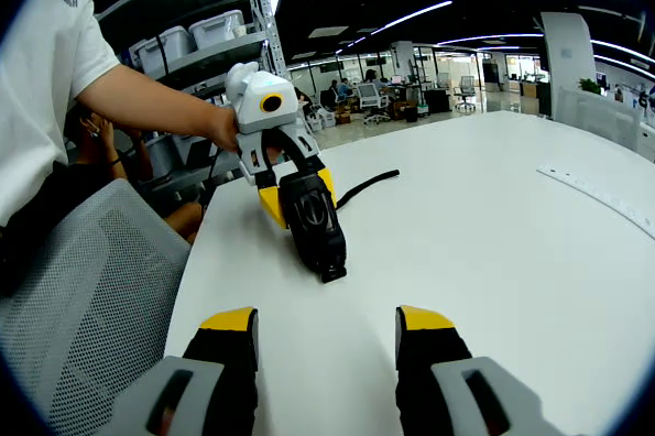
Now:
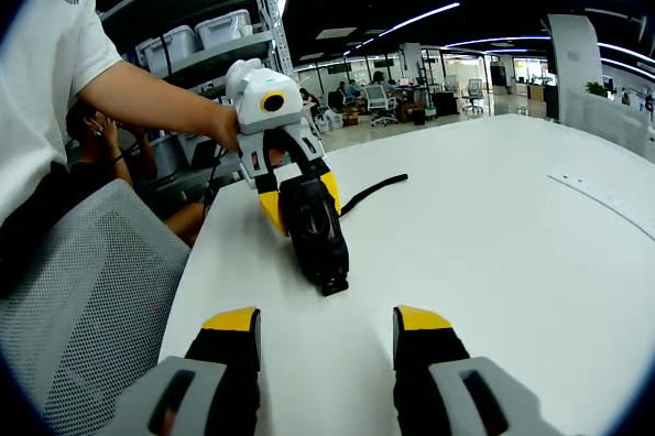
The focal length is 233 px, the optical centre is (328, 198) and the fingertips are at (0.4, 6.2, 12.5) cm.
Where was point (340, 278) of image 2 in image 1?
[338, 266]
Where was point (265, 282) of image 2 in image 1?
[265, 275]
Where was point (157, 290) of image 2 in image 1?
[159, 286]
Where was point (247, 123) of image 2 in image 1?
[246, 123]
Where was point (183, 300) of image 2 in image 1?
[185, 295]
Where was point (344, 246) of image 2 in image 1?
[341, 235]
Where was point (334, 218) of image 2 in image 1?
[331, 210]
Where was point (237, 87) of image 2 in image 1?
[236, 89]
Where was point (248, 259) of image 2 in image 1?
[248, 253]
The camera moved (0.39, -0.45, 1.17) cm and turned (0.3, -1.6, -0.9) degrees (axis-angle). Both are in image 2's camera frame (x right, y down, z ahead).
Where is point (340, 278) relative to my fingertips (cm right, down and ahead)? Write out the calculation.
In image 1: (338, 266)
Lens distortion: small
Without the rotation = (338, 266) rotated by (-0.3, 1.6, 0.9) degrees = (343, 268)
Parallax in y = 268 − 278 = -10 px
Pixels from centre = 268 − 198 = 70 px
Depth = (focal length × move down − pixels from centre × move ahead) / parallax = (233 × (-0.45) − 70 × 1.17) / (-10) = (-104.85 − 81.9) / (-10) = -186.75 / (-10) = 18.7 cm
Right of the camera ≈ 1.0 cm
Down from the camera ≈ 6.7 cm
Offset = (right, down, depth) − fingertips = (1.0, 6.7, 18.7) − (0.4, 6.2, 12.5) = (0.6, 0.5, 6.2) cm
Between the fingers? no
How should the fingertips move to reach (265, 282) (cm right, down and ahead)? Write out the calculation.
In image 1: (265, 275)
Lens distortion: small
Without the rotation = (265, 275) rotated by (-0.3, 1.6, 0.9) degrees = (271, 275)
Parallax in y = 275 − 282 = -7 px, too small to triangulate
Estimated depth ≈ 22.1 cm
Right of the camera ≈ -6.4 cm
Down from the camera ≈ 8.5 cm
Offset = (right, down, depth) − fingertips = (-6.4, 8.5, 22.1) − (0.4, 6.2, 12.5) = (-6.8, 2.3, 9.6) cm
Between the fingers? no
